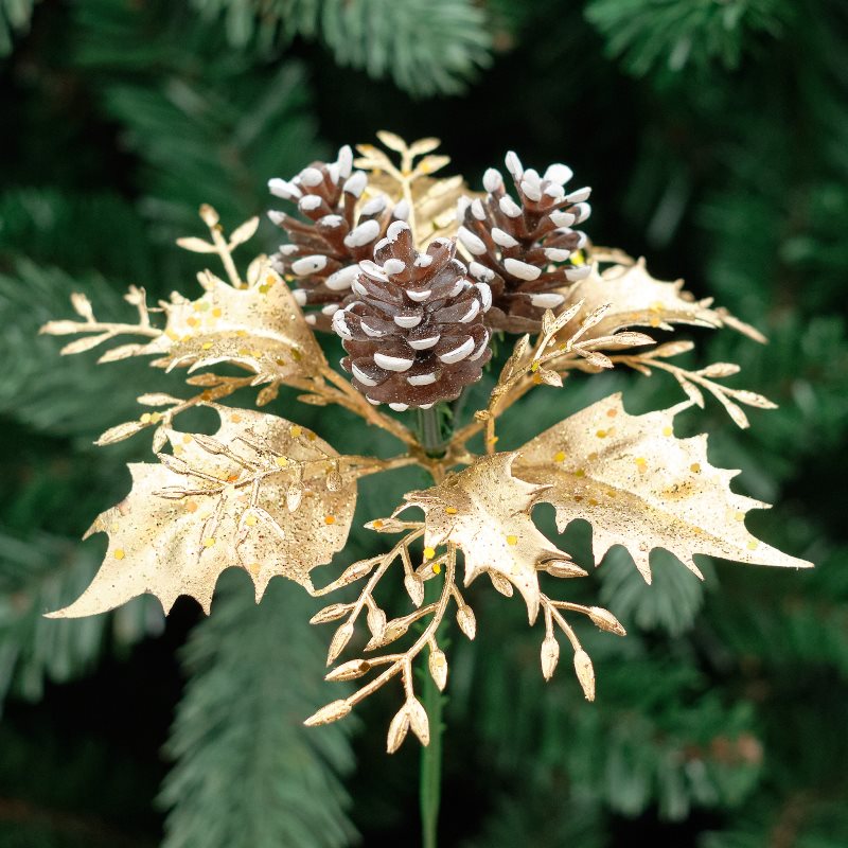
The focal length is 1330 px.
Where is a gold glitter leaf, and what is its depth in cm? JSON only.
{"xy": [222, 514], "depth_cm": 23.9}
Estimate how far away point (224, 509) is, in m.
0.240
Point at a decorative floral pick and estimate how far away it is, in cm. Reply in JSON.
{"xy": [425, 360], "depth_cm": 23.8}
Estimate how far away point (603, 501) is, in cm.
24.5
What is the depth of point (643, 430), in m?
0.251
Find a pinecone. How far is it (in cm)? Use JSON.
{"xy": [413, 324], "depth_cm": 23.1}
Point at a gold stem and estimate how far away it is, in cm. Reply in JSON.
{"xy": [419, 640], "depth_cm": 22.9}
